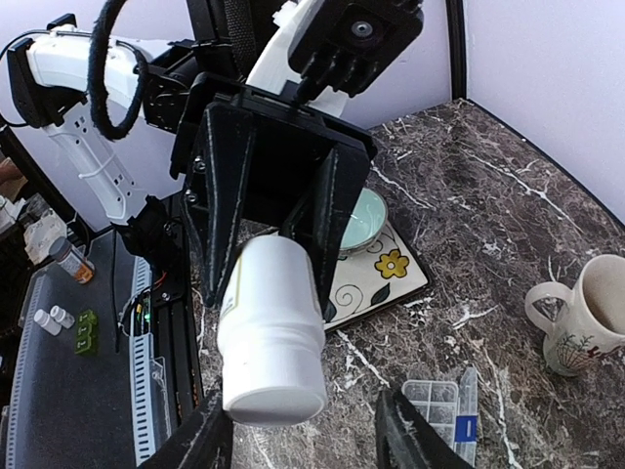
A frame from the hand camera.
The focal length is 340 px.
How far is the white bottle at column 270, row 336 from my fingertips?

Distance is 2.8 centimetres.

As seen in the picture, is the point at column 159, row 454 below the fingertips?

Yes.

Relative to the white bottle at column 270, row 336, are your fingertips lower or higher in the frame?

The fingertips are lower in the frame.

